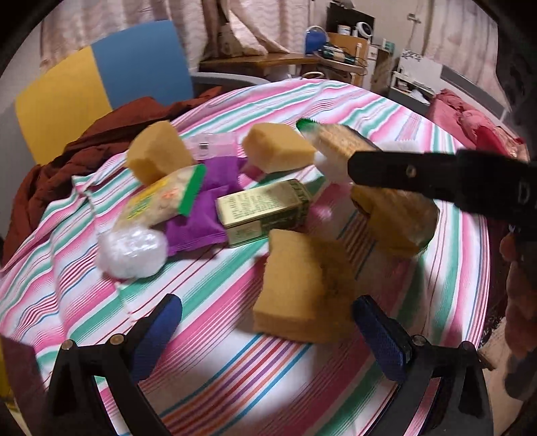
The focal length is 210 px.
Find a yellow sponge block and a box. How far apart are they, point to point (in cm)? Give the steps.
Yellow sponge block: pixel (157, 152), depth ≈ 15.6 cm
Box: pixel (248, 214), depth ≈ 15.2 cm
Offset in the image plane ≈ 10.3 cm
Depth offset = 15.6 - 15.2 = 0.4 cm
Distance = √(offset in the image plane² + depth offset²) = √(10.3² + 0.4²) = 10.3 cm
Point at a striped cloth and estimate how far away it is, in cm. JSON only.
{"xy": [218, 379], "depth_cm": 10.7}
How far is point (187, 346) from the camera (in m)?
0.120
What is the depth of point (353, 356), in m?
0.114
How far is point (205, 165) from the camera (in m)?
0.194
